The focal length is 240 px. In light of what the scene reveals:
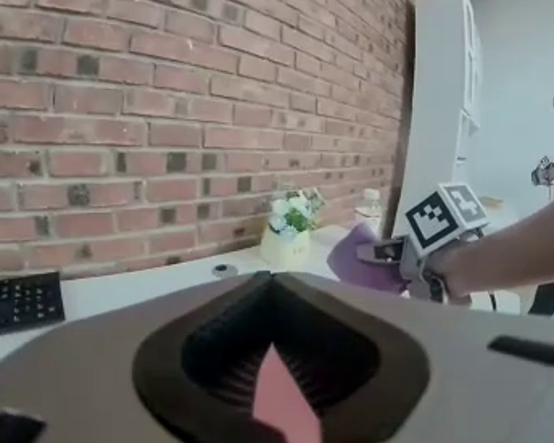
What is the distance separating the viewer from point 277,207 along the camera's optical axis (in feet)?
1.68

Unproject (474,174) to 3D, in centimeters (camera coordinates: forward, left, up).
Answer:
(171.9, -166.8, 30.4)

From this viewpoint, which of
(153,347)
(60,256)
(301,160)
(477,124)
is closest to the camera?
(153,347)

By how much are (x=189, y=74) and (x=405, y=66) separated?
3.909 ft

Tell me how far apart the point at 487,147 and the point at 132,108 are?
239.7 centimetres

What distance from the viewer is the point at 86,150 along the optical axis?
351mm

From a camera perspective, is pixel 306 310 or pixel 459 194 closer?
pixel 306 310

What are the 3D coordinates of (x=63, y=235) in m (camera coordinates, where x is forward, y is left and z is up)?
(0.376, 0.394, -0.049)

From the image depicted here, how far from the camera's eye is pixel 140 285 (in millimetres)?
447

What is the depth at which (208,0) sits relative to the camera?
1.200 feet

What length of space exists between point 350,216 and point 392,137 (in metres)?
0.49

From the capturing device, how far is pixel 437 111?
97.4cm

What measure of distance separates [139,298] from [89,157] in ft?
0.88

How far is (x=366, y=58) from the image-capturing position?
788 mm

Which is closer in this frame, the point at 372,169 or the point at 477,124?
the point at 372,169

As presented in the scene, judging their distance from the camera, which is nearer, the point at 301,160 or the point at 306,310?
the point at 306,310

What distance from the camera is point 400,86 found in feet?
3.44

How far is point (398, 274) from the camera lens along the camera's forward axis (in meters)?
0.35

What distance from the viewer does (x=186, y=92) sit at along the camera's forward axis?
16.85 inches

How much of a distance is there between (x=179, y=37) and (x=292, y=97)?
34.4 centimetres

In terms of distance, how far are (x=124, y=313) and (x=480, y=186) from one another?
240.4 centimetres

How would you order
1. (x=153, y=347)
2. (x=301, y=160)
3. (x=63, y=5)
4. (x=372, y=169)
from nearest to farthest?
(x=153, y=347)
(x=63, y=5)
(x=301, y=160)
(x=372, y=169)

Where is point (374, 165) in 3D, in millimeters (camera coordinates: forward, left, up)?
(1064, -454, 247)
